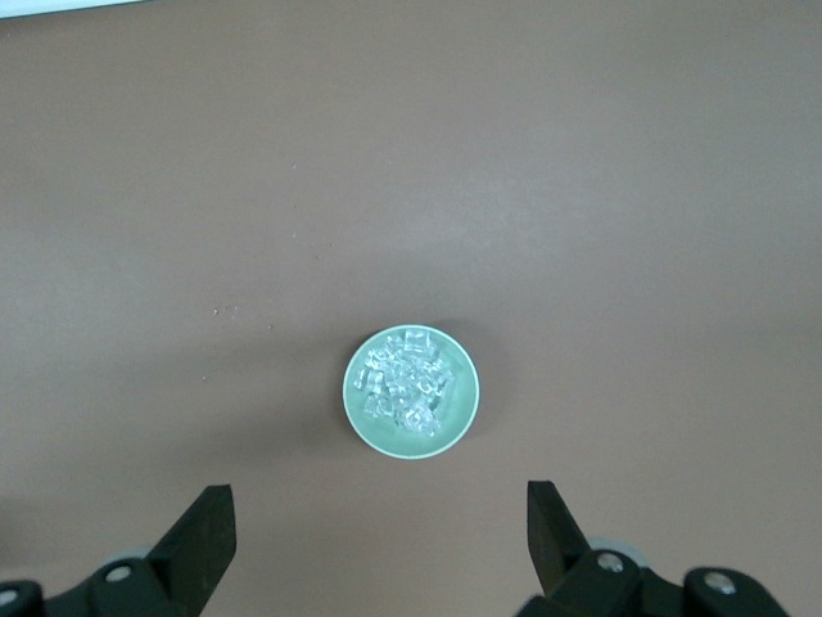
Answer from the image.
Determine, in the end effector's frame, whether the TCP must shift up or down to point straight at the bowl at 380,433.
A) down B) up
A
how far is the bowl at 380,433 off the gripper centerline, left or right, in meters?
left 0.020 meters
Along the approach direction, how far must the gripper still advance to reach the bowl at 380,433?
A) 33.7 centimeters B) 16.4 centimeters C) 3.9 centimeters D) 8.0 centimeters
A
